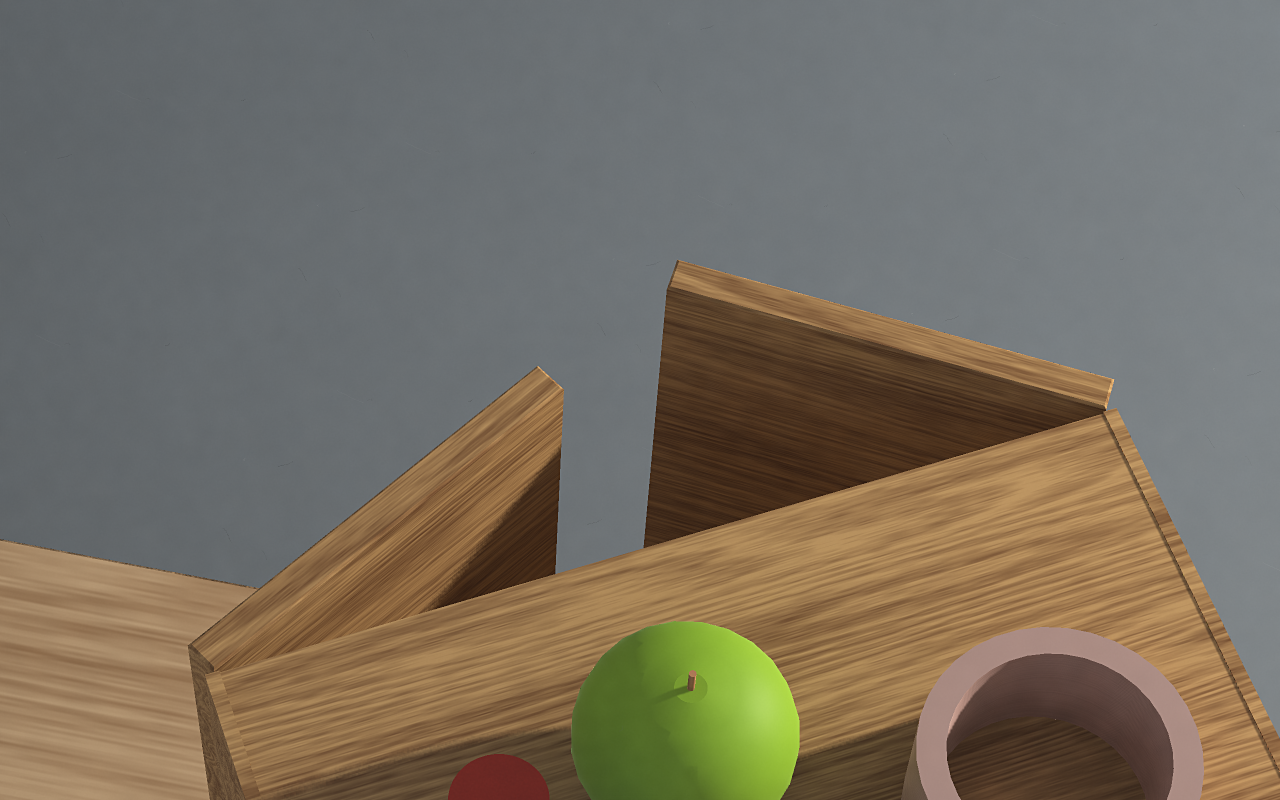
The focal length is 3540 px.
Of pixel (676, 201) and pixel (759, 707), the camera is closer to pixel (759, 707).
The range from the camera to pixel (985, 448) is 1.30 meters.
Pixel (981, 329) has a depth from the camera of 2.69 meters.
